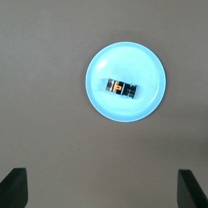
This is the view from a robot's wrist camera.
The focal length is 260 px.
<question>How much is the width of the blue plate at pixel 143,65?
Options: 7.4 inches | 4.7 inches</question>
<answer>7.4 inches</answer>
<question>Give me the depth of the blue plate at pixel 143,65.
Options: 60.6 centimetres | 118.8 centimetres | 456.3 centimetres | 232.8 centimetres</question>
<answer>60.6 centimetres</answer>
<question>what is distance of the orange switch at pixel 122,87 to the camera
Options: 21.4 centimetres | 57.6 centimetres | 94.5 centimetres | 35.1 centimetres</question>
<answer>57.6 centimetres</answer>
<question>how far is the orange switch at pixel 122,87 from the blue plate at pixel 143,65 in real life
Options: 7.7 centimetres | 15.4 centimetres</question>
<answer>7.7 centimetres</answer>
